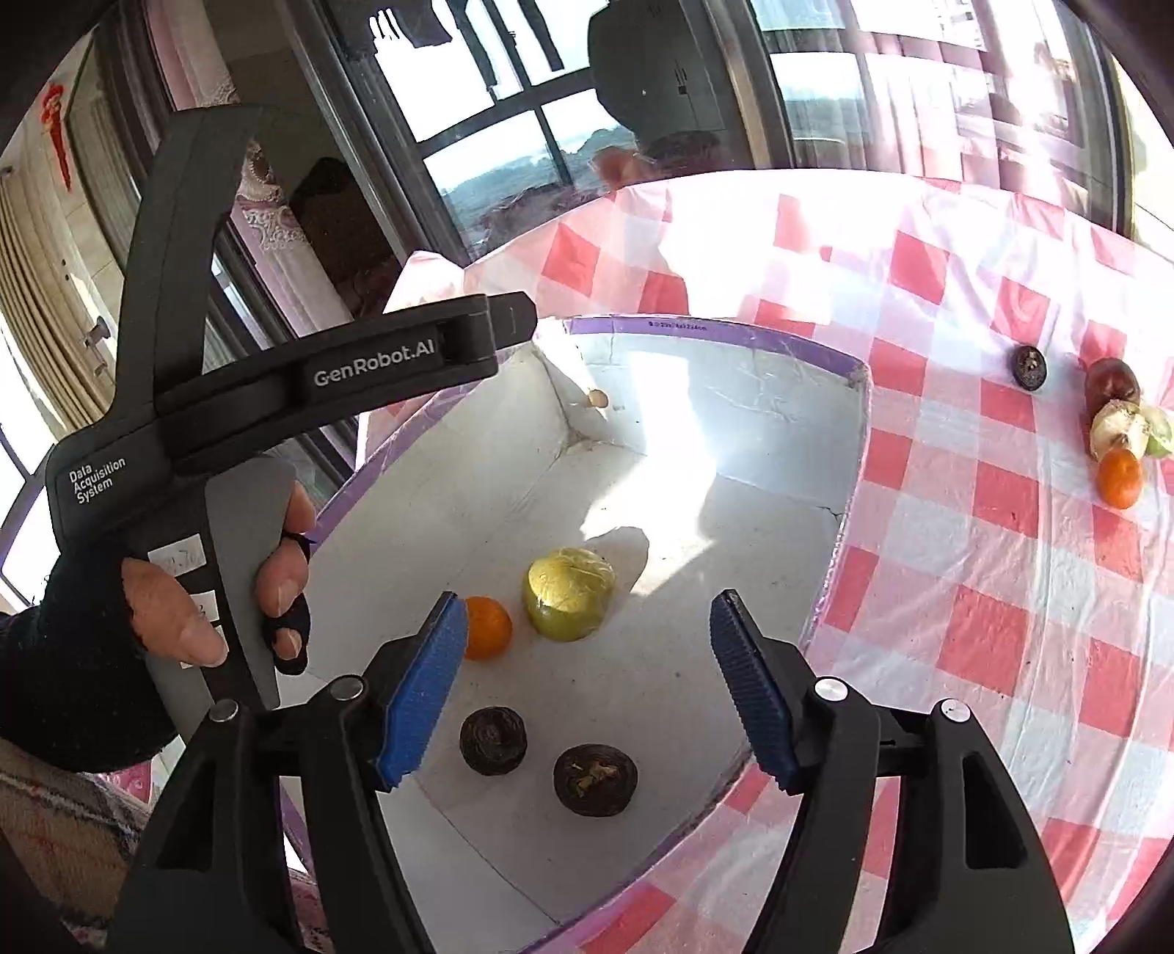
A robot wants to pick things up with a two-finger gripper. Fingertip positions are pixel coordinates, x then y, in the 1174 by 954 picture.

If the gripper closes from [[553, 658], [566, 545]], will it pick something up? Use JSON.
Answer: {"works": true}

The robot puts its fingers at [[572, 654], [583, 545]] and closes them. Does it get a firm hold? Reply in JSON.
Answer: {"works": true}

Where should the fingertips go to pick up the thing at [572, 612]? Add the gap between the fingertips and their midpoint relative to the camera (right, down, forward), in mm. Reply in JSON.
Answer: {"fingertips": [[507, 599], [638, 587]], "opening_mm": 90, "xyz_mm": [-12, 68, 284]}

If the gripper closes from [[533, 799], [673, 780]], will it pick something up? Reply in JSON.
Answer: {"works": true}

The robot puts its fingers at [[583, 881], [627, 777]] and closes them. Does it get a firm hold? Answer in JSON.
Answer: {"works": false, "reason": "finger_hits_object"}

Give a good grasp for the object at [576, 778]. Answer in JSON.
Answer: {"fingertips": [[578, 834], [618, 729]]}

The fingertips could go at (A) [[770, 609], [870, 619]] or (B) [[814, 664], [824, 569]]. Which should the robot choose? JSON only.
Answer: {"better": "A", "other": "too_narrow"}

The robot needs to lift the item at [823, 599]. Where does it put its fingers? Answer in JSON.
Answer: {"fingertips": [[801, 571], [863, 589]]}

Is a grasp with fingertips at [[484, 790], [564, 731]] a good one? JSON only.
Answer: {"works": false, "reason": "slips"}

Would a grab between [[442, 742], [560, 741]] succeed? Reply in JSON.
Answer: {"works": true}

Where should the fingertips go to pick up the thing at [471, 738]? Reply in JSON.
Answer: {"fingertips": [[459, 771], [534, 711]]}

